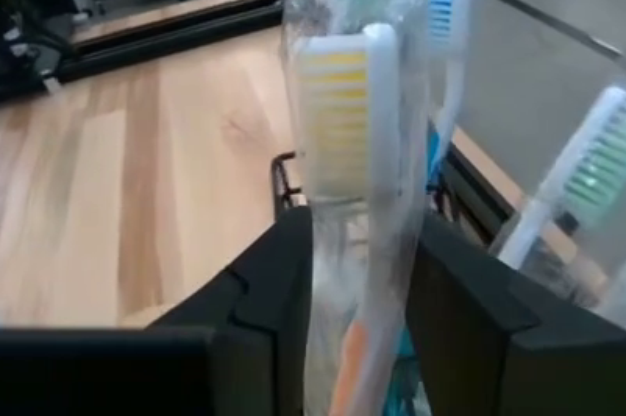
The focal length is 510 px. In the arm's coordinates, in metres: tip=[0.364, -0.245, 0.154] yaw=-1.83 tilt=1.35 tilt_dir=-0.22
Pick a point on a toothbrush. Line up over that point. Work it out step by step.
Toothbrush: at (612, 144)
Going straight down, the gripper lands at: (355, 225)
Gap right in the image ≈ 0.060 m
Gap up in the image ≈ 0.013 m
Image right, in the arm's axes = (cos(yaw), sin(yaw)) = (cos(-1.83), sin(-1.83)) = (-0.256, -0.967)
Image up, in the arm's axes = (-sin(yaw), cos(yaw)) = (0.967, -0.256)
Move = gap right × image right + gap up × image up = 0.060 × (-0.256, -0.967) + 0.013 × (0.967, -0.256) = (-0.003, -0.061) m
Goal = tip + move = (0.364, -0.245) + (-0.003, -0.061) = (0.361, -0.306) m
Length of the move = √((-0.003)² + (-0.061)²) = 0.061 m
Lined up before the move (within 0.02 m)? 0.061 ≥ 0.02, so no
